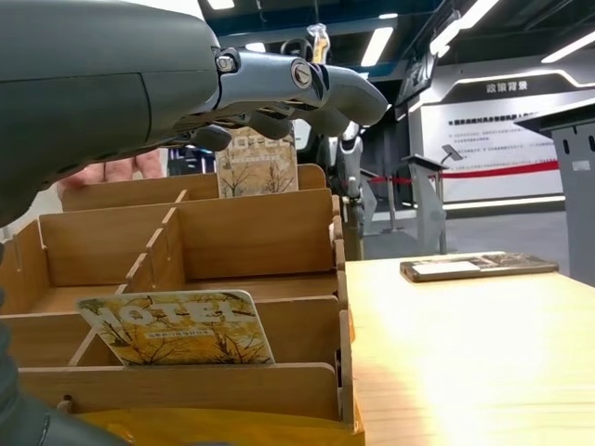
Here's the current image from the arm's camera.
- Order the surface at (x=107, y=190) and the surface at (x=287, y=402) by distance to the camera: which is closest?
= surface at (x=287, y=402)
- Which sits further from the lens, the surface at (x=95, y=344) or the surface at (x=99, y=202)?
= surface at (x=99, y=202)
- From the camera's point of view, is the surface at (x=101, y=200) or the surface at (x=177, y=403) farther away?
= surface at (x=101, y=200)
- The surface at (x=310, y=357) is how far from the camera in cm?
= 15.7
